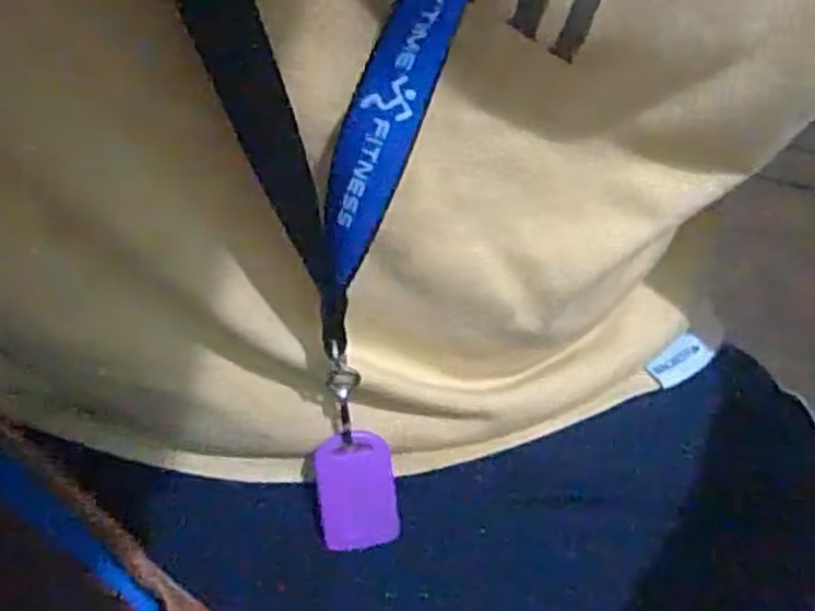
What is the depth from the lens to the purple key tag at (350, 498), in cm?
29.1
